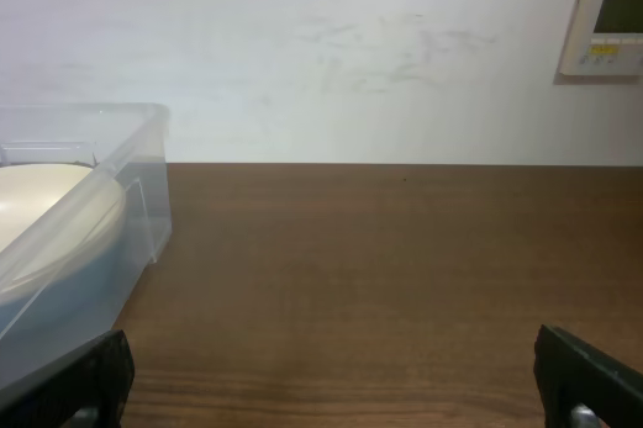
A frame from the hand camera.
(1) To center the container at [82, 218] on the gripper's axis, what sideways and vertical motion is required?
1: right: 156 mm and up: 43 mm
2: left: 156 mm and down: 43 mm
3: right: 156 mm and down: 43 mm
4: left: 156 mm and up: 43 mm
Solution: 2
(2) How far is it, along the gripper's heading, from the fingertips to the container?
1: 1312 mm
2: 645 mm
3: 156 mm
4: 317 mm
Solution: 3
